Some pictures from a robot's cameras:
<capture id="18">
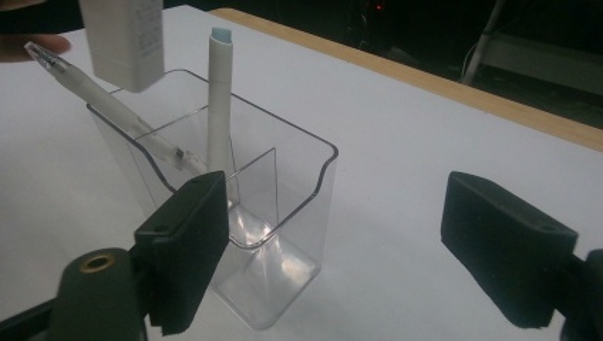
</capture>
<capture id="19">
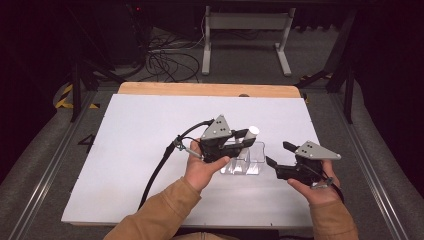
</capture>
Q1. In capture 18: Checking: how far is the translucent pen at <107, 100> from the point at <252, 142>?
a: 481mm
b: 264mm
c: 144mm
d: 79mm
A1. d

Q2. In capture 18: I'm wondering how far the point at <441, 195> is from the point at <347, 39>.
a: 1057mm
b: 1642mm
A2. b

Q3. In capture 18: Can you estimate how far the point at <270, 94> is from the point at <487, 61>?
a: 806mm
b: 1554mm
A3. b

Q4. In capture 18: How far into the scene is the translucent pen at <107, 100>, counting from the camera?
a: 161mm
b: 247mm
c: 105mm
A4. a

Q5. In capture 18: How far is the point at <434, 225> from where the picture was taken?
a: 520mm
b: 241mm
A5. b

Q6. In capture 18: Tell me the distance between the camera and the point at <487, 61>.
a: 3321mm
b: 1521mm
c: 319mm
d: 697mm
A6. b

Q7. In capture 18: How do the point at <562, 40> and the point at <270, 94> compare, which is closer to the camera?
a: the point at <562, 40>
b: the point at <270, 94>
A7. b

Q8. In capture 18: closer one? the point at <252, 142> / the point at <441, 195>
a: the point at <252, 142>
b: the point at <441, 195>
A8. a

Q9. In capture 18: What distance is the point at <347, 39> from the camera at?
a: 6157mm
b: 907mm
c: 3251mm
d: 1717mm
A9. d

